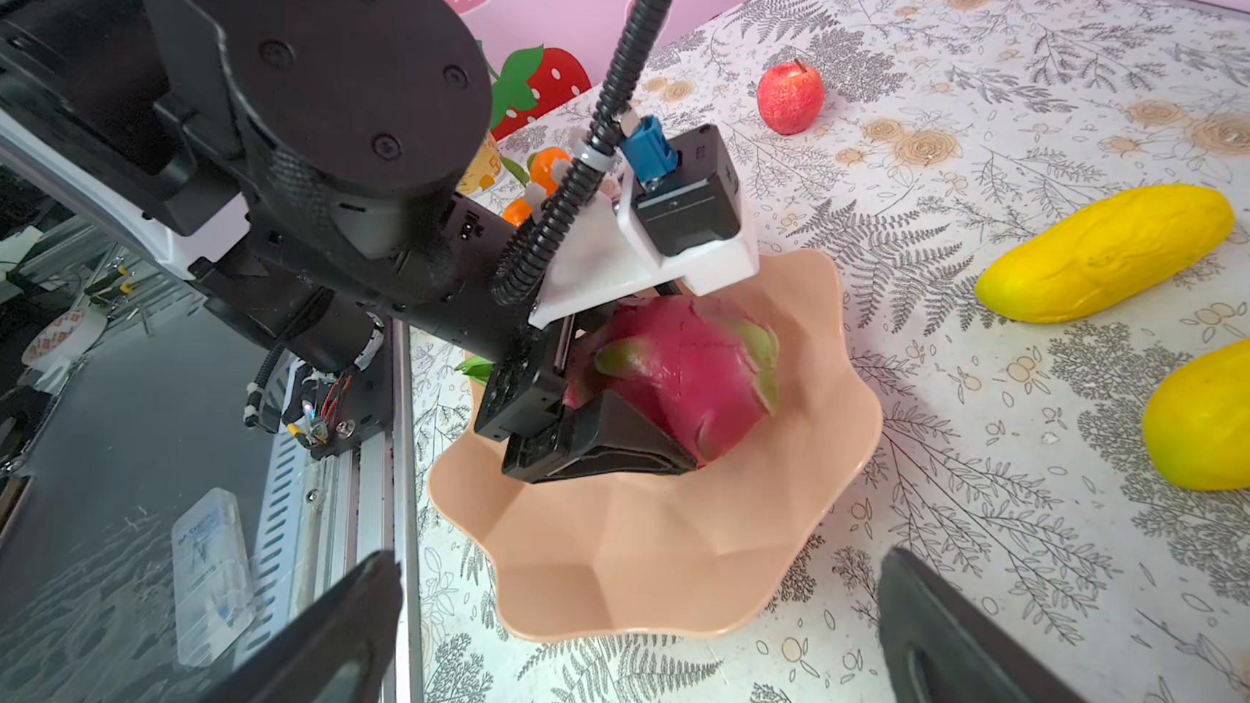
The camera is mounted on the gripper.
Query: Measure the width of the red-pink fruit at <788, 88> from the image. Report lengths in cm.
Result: 5.6 cm.
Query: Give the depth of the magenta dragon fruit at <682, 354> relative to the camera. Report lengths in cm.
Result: 20.8 cm.
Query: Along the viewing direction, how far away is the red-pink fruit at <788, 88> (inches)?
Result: 16.6 in.
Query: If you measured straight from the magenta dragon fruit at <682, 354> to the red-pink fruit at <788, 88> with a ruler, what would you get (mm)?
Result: 309 mm.
